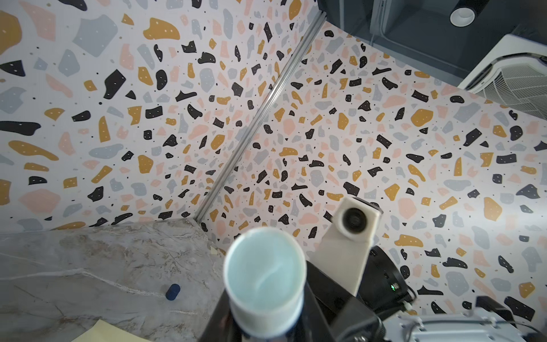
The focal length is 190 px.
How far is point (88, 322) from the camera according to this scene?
13.36 inches

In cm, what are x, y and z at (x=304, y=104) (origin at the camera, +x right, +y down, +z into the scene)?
(13.9, -28.4, 76.6)

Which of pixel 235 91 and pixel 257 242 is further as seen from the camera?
pixel 235 91

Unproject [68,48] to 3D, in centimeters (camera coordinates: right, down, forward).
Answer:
(-33.8, -20.7, 32.2)

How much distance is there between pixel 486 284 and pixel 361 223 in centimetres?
68.6

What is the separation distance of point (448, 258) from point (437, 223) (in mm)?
98

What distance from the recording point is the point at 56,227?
454 millimetres

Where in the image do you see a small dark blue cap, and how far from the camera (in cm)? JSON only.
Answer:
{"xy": [172, 292], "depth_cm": 46.6}

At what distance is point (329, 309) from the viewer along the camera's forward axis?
147mm

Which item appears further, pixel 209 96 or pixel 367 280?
pixel 209 96

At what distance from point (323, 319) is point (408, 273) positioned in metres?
0.721

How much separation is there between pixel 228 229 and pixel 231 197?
0.429 ft

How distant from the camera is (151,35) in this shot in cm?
39.5

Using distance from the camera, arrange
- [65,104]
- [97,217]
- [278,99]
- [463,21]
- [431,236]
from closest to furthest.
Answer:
[65,104], [97,217], [431,236], [278,99], [463,21]

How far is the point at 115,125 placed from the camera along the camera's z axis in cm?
43.5

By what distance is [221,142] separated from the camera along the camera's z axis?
72.8cm

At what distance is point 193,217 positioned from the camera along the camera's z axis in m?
0.858

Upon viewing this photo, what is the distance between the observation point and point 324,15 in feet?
2.442
